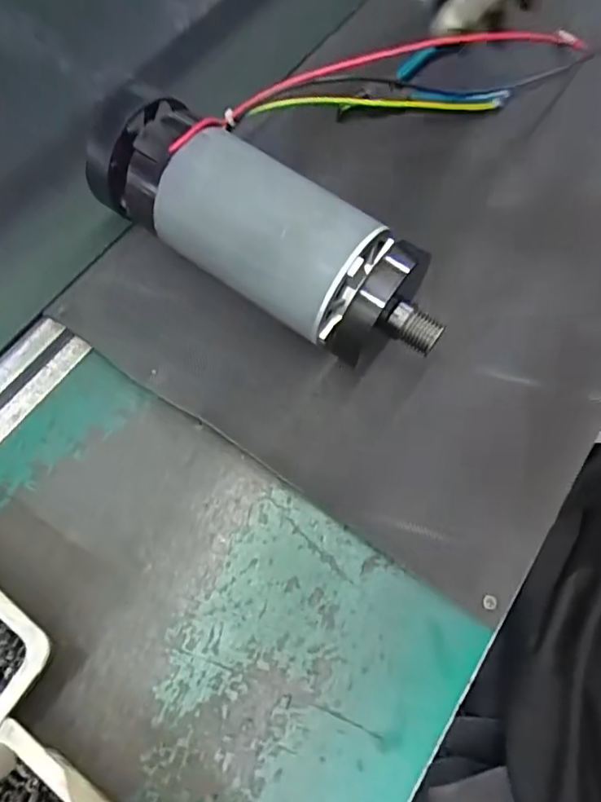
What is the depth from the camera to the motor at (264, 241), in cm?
33.9
